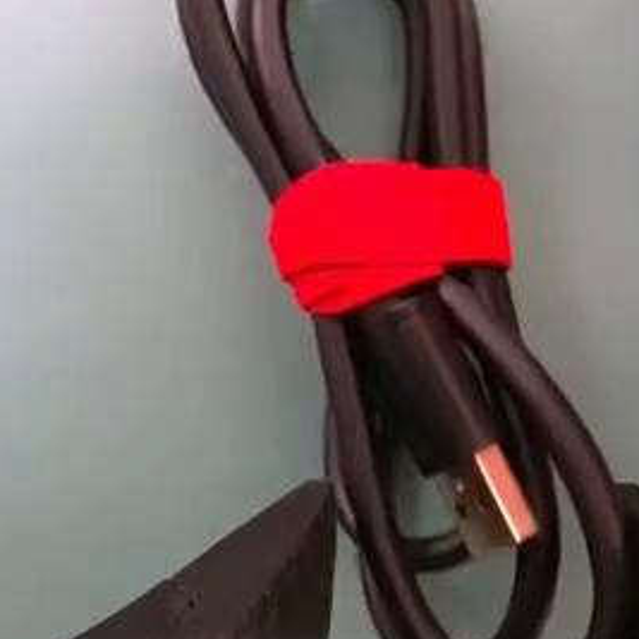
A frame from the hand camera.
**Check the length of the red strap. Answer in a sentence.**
Based on the photo, the length of the red strap is estimated at 3.1 cm.

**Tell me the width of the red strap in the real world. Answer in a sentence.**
The physical width of the red strap comes out to 1.7 cm.

